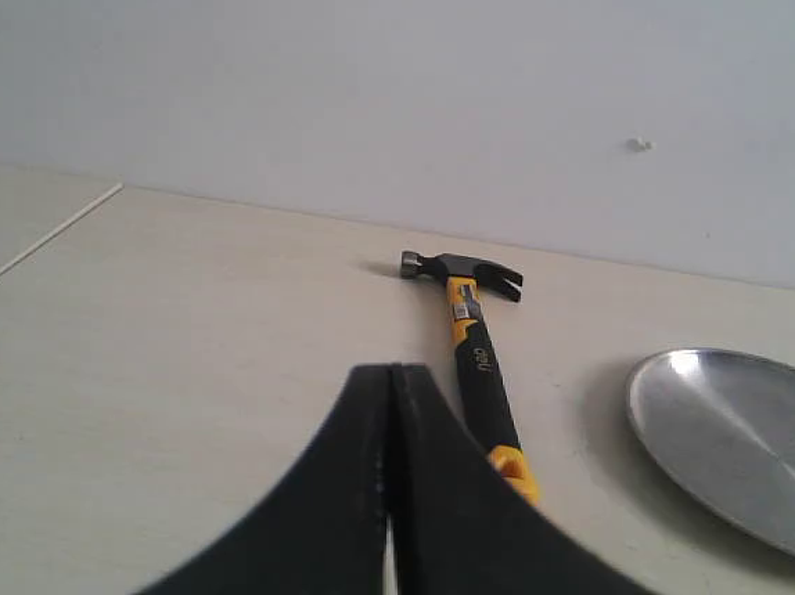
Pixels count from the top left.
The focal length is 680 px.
**Looking through the wrist camera, on which side of the gripper would you find the hammer at x=471, y=361: left or right?**
Right.

**Which border of the frame, right or left, lies furthest from the plate at x=744, y=446?**
Left.

